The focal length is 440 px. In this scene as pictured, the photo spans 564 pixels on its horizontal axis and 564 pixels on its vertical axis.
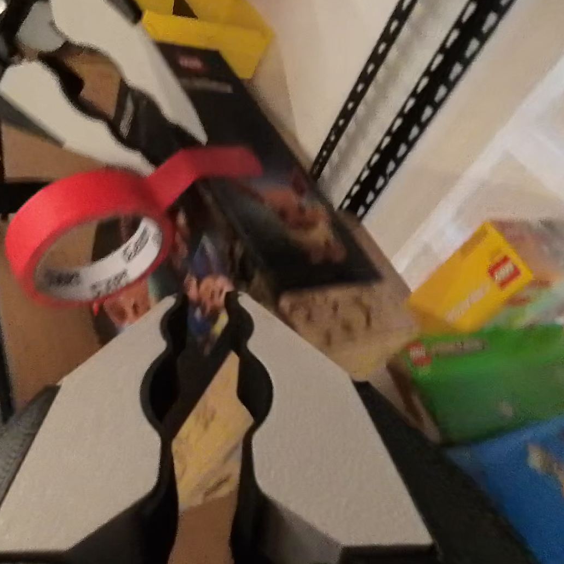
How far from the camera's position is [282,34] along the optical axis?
0.98m

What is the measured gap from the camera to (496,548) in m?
0.07

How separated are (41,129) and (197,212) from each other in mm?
95

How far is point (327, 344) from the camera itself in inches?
7.79

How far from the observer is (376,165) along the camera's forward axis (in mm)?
794

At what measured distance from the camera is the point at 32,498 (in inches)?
2.41

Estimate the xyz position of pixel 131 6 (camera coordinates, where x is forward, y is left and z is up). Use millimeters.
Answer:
(220, 75, 129)

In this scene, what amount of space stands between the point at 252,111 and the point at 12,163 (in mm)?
443

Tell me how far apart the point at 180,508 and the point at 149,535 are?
0.32 m

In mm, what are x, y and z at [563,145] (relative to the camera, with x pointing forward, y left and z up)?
(599, -315, 150)

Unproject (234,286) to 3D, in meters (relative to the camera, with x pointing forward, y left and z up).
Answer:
(0.226, 0.027, -0.004)

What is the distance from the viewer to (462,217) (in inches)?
27.39

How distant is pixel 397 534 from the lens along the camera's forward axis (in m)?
0.07

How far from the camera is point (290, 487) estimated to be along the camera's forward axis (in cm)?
7.0

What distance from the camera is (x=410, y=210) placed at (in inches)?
30.07
